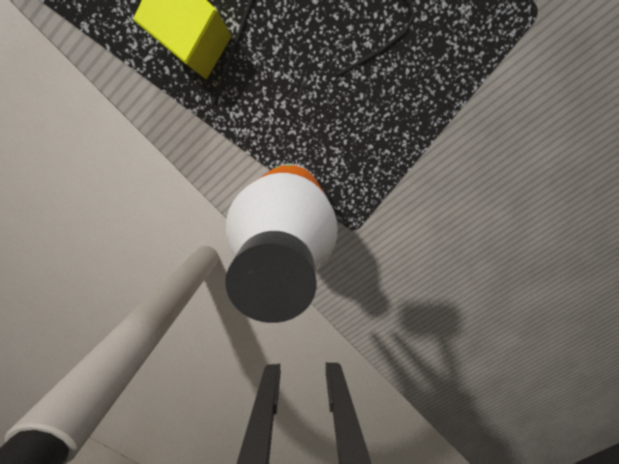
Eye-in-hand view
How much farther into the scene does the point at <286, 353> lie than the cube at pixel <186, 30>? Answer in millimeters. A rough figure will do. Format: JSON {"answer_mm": 916}
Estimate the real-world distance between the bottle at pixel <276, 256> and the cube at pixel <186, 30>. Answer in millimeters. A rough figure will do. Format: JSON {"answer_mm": 189}
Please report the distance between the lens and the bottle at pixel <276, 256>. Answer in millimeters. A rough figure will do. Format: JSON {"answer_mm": 75}
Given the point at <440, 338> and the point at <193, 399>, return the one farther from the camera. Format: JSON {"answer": "point at <193, 399>"}
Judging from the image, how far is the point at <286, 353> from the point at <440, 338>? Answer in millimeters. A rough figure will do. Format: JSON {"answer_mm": 911}
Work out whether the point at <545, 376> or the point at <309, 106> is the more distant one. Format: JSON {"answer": "point at <545, 376>"}
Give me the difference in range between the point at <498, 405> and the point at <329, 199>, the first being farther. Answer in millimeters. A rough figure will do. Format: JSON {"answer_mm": 116}
